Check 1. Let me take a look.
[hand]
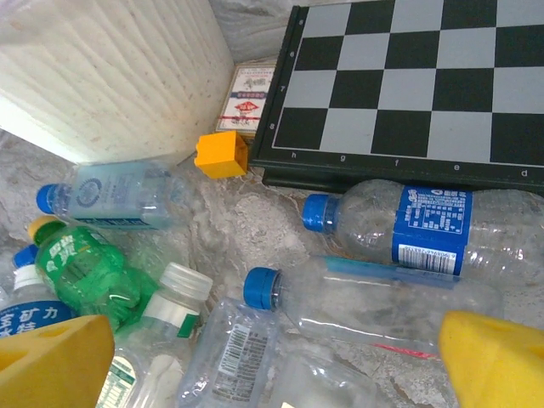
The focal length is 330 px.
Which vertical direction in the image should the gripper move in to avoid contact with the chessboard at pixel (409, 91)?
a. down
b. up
a
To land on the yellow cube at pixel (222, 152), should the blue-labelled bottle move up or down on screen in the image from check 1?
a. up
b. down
a
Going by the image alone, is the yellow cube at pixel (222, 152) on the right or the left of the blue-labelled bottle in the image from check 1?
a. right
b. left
b
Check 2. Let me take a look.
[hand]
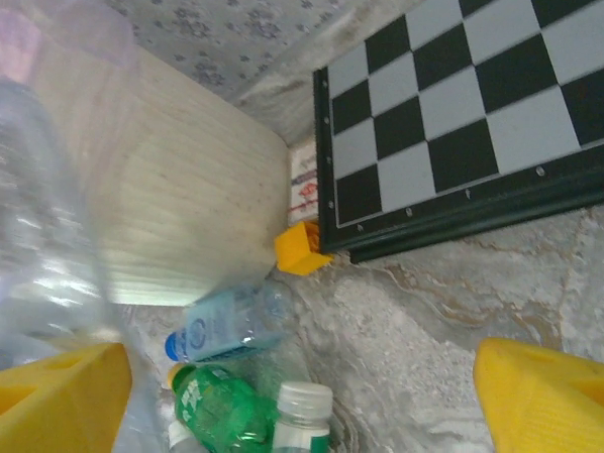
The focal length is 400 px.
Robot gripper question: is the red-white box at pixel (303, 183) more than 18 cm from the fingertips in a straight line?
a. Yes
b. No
a
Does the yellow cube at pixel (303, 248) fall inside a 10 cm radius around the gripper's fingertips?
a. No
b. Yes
a
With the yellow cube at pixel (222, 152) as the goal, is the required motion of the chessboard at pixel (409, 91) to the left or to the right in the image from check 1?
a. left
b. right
a
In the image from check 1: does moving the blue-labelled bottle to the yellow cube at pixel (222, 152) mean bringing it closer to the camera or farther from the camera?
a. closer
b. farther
b
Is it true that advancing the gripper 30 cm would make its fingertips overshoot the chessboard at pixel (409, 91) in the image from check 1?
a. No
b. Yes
b
